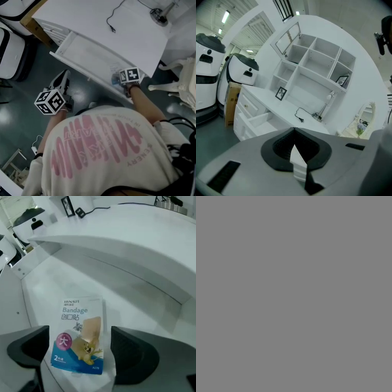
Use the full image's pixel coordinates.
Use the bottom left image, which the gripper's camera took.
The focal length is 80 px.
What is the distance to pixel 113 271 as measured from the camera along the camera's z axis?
0.678 ft

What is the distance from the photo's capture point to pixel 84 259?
0.837ft

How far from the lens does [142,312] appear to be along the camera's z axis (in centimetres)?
14.5

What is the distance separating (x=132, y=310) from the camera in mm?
149

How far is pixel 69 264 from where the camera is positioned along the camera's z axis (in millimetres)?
253

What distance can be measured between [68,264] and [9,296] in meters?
0.22

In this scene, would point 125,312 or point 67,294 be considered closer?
point 125,312

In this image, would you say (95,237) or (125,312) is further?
(125,312)

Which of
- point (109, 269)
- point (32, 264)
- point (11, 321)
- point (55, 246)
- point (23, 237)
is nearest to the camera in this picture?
point (11, 321)

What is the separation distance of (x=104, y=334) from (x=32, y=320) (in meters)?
0.19

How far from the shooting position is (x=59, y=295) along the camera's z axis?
7.45 inches

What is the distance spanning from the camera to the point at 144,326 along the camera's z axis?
13.2cm

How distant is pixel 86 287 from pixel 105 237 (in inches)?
5.58

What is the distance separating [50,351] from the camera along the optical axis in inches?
4.64

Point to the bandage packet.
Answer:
[80, 335]

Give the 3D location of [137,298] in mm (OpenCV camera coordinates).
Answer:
(81, 9, 161)

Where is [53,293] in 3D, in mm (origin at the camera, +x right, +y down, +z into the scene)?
(-123, 0, 194)

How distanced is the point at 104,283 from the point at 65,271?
140mm
